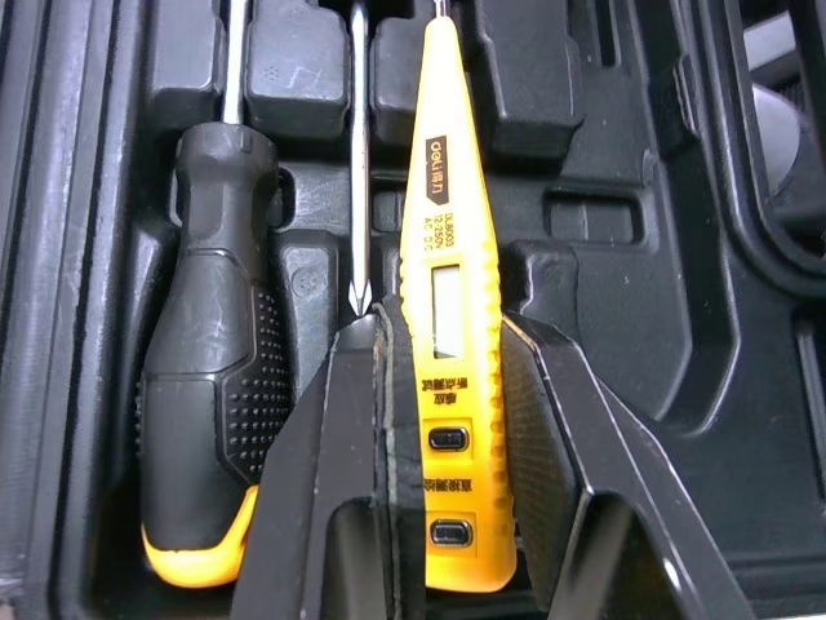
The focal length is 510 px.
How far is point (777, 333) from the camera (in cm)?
12.2
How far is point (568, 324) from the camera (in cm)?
11.3
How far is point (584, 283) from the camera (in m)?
0.12
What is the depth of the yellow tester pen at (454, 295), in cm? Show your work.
True span ~ 1.8 cm
Edges: (403, 299), (499, 293)
Apparent span = sqrt((499 - 403)**2 + (299 - 293)**2) = 96 px
Depth = focal length * true span / apparent span = 510 * 1.8 / 96 = 9.6 cm
